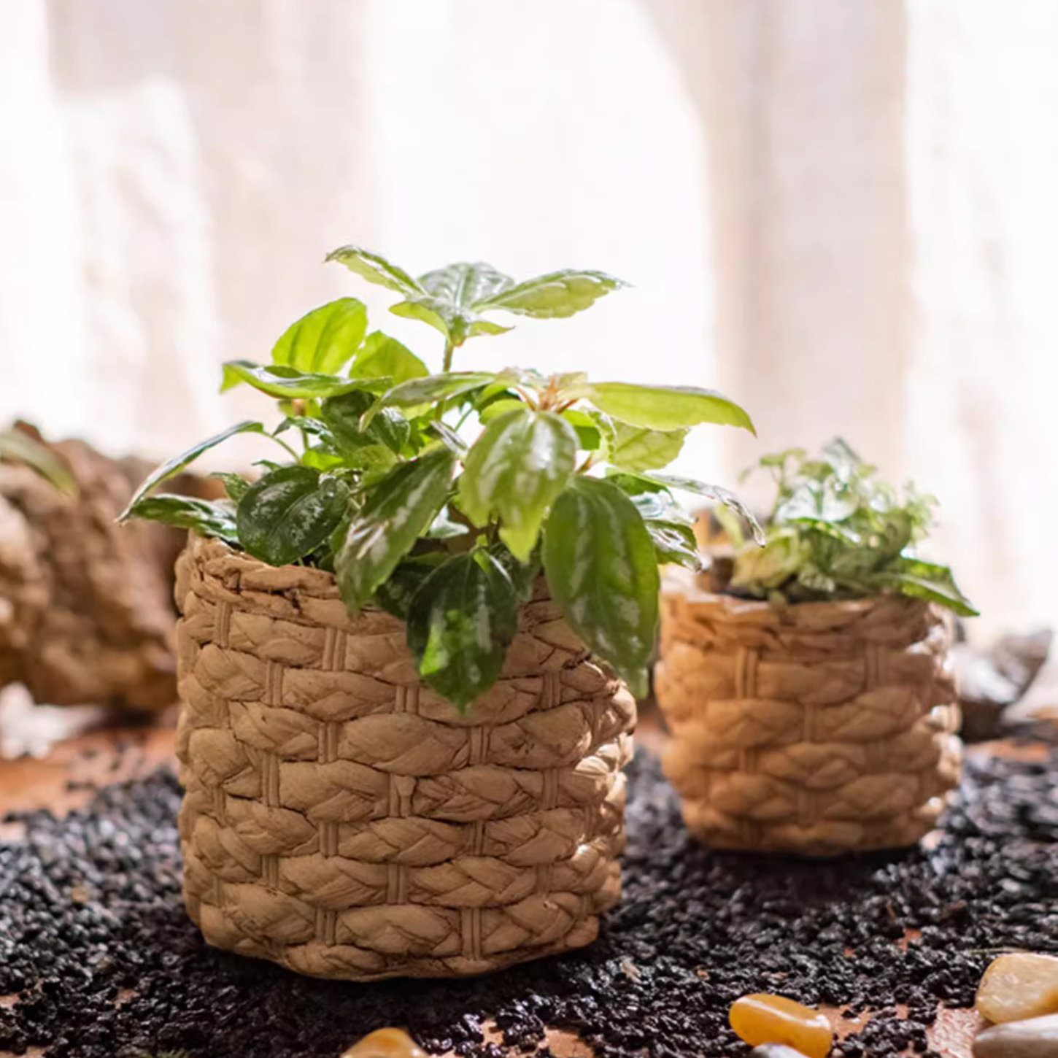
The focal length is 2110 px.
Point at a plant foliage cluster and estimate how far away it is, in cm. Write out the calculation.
Location: (456, 490)
Endpoints: (165, 463), (752, 527)
Size in pixels = √((752 - 165)² + (527 - 463)²) = 590 px
Real size ≈ 15.7 cm
Distance = focal length × real size / size in pixels = 2110 × 15.7 / 590 = 56.1 cm
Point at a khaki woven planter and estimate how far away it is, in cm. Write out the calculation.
Location: (386, 784)
Endpoints: (180, 692), (618, 883)
Size in pixels = √((618 - 180)² + (883 - 692)²) = 478 px
Real size ≈ 12.9 cm
Distance = focal length × real size / size in pixels = 2110 × 12.9 / 478 = 56.9 cm
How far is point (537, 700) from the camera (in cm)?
56.9
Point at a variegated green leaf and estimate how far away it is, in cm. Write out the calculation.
Location: (604, 576)
Endpoints: (576, 479), (640, 696)
Size in pixels = √((640 - 576)² + (696 - 479)²) = 226 px
Real size ≈ 5.7 cm
Distance = focal length × real size / size in pixels = 2110 × 5.7 / 226 = 53.2 cm
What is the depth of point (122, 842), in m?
0.701
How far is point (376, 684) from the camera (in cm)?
56.0
